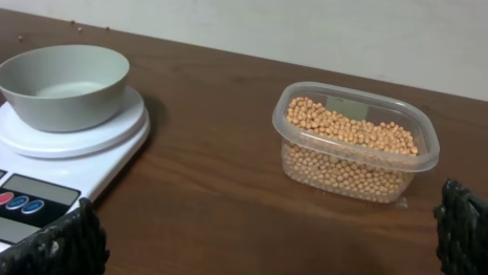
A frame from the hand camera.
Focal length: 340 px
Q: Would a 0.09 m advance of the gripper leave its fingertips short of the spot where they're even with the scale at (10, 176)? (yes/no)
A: Yes
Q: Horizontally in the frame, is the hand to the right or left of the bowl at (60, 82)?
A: Right
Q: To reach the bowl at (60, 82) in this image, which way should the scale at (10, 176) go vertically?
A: Up
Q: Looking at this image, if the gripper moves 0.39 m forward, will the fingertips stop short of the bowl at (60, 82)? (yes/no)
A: No
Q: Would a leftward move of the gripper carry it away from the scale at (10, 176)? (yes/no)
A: No
